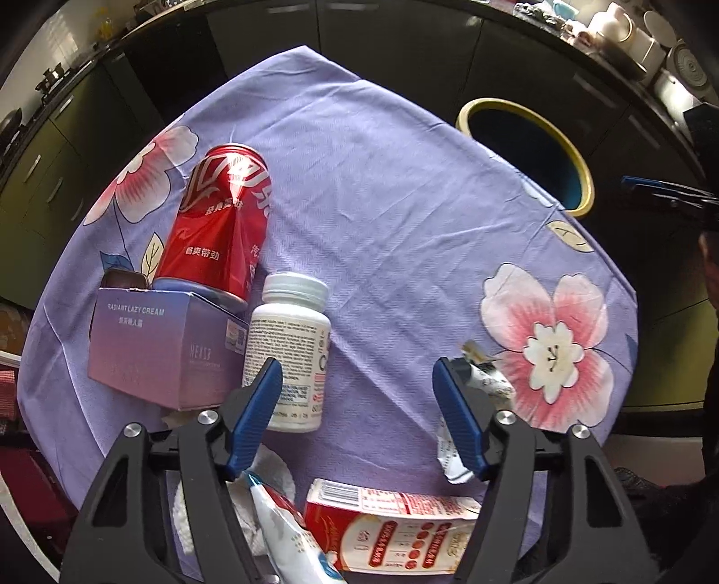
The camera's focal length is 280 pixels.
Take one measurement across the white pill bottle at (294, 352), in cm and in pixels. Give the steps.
Real span ~ 4.3 cm
Edge pixels: (246, 348), (327, 355)
Span in pixels = sqrt((327 - 246)**2 + (355 - 348)**2) = 81 px
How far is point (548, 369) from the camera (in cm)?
16.9
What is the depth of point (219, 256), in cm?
13.5
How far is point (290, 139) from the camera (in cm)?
22.6
